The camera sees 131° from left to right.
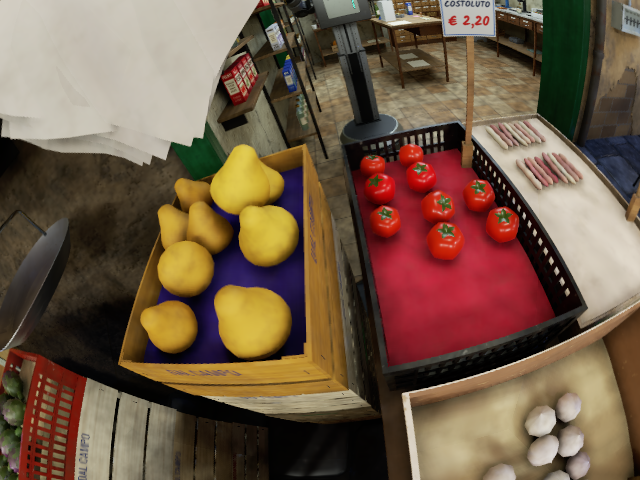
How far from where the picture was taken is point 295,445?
43.29 inches

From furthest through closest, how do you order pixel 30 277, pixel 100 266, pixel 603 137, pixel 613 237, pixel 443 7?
1. pixel 603 137
2. pixel 100 266
3. pixel 30 277
4. pixel 613 237
5. pixel 443 7

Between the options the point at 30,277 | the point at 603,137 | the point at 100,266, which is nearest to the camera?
the point at 30,277

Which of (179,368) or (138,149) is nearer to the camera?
(179,368)

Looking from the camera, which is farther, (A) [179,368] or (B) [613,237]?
(B) [613,237]

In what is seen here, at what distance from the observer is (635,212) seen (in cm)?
35.6

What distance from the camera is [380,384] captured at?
17.99 inches

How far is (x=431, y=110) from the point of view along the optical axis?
8.581 feet

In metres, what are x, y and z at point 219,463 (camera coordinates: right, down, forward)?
(-0.372, 0.828, 0.755)

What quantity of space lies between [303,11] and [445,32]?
1545 millimetres

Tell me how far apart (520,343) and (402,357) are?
0.189 m

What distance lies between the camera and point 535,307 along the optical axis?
0.366 meters

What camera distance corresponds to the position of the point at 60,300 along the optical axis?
721 mm

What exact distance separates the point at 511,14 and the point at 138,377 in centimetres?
577.7

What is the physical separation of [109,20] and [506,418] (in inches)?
31.81

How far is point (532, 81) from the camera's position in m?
2.635

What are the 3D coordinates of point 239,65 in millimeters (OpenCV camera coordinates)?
(-396, -859, 1152)

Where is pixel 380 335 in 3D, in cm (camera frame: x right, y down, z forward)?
(8.1, 12.7, 35.2)

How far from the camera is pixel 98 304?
82.2 cm

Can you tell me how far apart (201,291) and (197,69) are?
12.51 inches

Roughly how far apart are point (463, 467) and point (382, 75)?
14.519 feet

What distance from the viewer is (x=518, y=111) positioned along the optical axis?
2254mm

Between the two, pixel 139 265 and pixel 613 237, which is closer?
pixel 613 237
